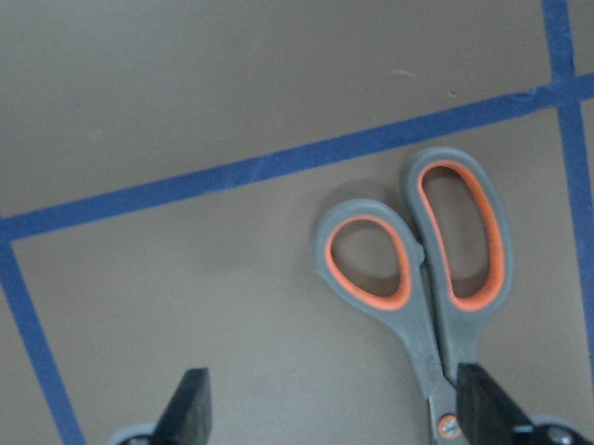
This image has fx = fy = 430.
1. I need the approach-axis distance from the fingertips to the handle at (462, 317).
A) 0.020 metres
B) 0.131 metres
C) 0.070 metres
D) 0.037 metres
A
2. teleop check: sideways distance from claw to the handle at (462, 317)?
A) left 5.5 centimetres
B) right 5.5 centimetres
B
